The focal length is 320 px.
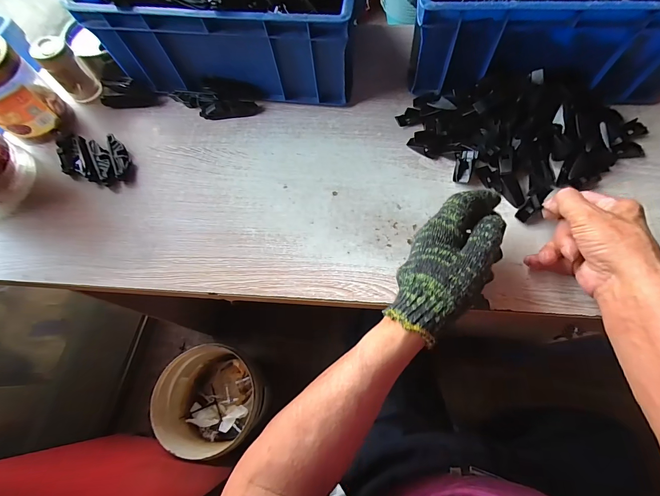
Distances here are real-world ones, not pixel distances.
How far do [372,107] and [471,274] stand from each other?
0.980ft

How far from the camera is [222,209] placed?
1.367ft

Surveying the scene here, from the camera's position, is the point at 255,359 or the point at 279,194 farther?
the point at 255,359

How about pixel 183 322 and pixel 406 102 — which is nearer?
pixel 406 102

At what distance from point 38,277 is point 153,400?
0.53m

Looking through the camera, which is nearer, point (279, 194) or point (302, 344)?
point (279, 194)

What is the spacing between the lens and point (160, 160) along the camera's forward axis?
1.498 ft

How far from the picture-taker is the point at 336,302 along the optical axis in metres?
0.37

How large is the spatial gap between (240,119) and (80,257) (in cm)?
27.9

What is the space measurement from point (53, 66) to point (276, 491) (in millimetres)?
601

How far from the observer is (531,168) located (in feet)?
1.28

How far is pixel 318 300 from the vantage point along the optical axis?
1.202 feet

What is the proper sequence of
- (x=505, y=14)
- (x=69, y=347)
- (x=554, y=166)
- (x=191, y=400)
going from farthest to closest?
(x=69, y=347) → (x=191, y=400) → (x=554, y=166) → (x=505, y=14)

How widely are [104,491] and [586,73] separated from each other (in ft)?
3.46

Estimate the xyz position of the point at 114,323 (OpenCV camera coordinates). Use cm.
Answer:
(-82.1, 28.6, 125.5)

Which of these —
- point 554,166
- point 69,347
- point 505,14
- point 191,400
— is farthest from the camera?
point 69,347

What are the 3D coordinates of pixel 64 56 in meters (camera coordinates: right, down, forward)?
(-0.366, -0.264, 0.459)

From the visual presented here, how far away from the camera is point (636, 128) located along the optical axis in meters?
0.41

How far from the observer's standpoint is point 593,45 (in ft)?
1.22

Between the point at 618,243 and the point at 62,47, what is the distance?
2.297 feet

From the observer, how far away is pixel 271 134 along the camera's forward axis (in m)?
0.46

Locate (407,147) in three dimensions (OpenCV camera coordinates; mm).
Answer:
(105, -135, 433)

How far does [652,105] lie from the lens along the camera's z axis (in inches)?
16.85
